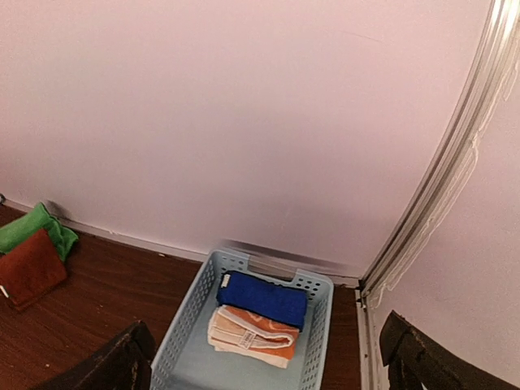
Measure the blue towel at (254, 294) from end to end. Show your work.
Actual size ≈ 14.3 cm
Endpoints: (220, 283), (305, 312)
Size in the image = √((305 - 220)² + (312 - 283)²) = 90 px
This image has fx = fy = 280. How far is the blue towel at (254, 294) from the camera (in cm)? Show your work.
Depth = focal length · actual size / size in the image = 280 · 14.3 / 90 = 44.5 cm
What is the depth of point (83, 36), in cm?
30.1
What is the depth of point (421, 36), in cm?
26.4
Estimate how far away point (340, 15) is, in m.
0.267
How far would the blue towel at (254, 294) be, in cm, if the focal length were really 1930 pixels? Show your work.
Depth = focal length · actual size / size in the image = 1930 · 14.3 / 90 = 306.7 cm
